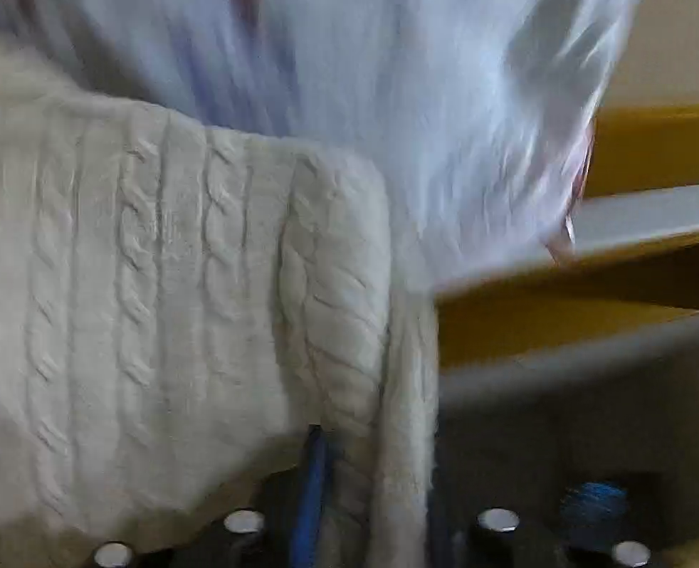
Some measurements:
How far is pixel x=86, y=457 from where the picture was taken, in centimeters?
10.2 centimeters
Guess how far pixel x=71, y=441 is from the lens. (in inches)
4.0 inches
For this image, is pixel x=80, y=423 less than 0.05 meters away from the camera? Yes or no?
No
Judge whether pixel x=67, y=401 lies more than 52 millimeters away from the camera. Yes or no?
Yes
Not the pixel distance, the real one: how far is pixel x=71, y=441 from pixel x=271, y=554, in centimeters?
6.2 centimeters
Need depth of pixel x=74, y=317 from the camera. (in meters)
0.107 meters
